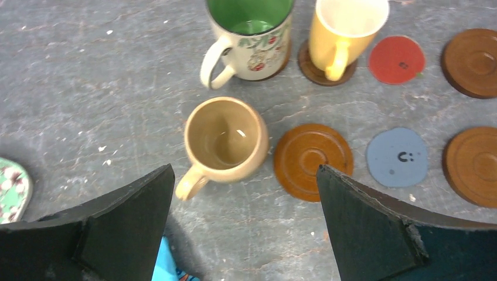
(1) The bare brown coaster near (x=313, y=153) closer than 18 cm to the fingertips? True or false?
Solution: False
